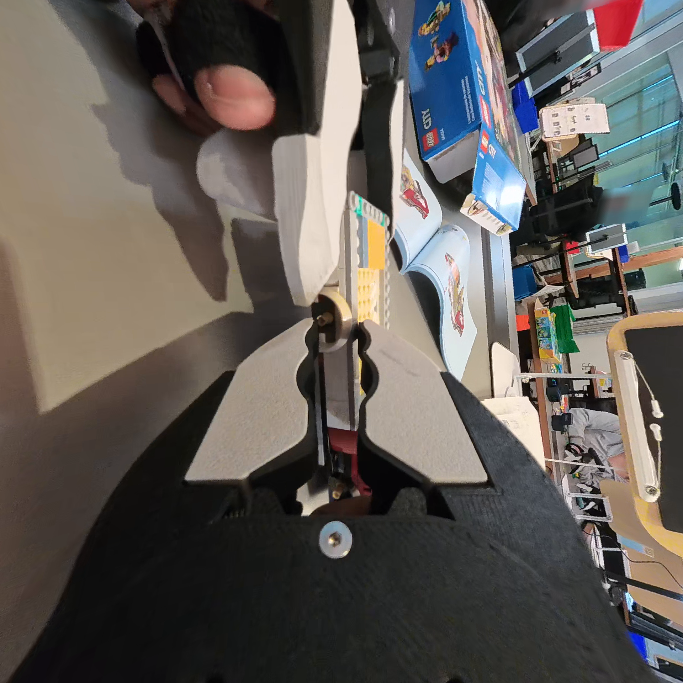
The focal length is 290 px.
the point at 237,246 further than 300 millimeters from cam no
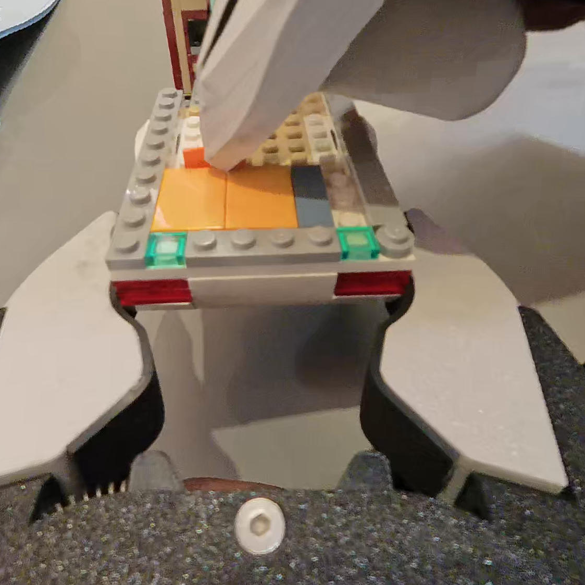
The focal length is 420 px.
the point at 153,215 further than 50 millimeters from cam yes
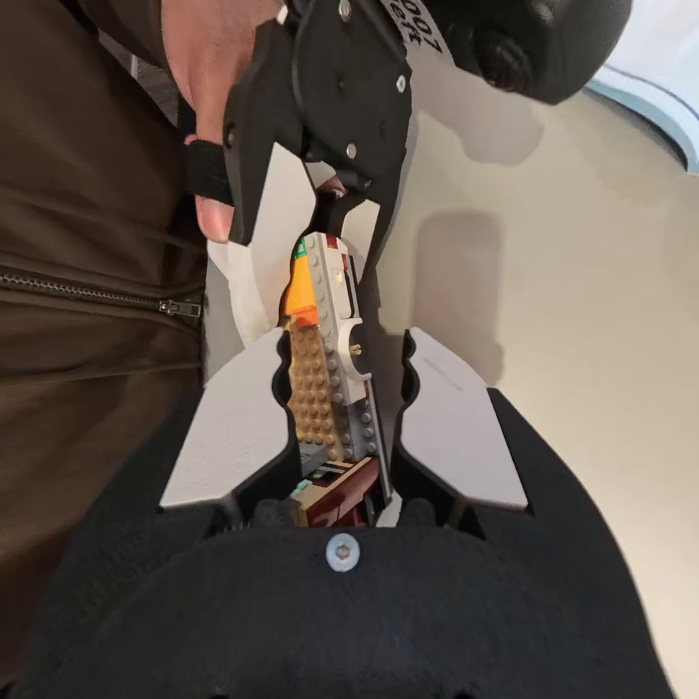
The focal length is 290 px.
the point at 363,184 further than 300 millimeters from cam no
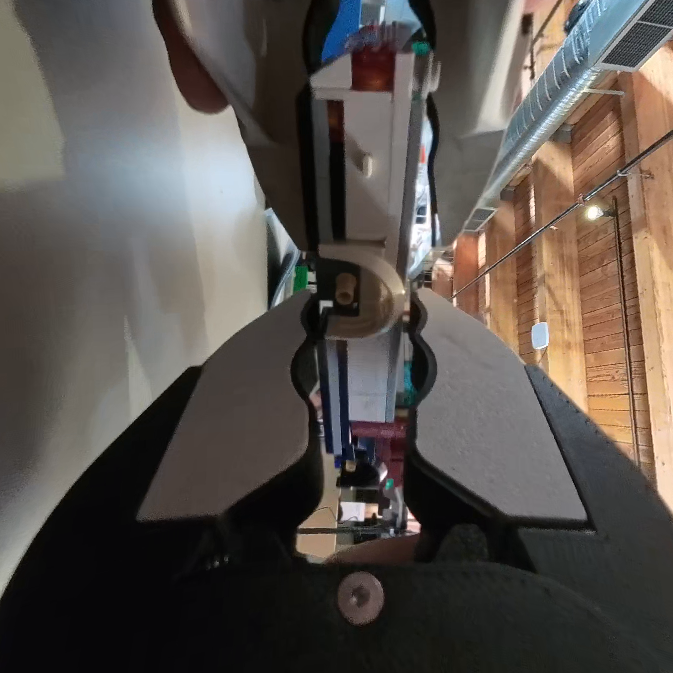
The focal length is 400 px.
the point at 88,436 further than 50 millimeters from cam yes
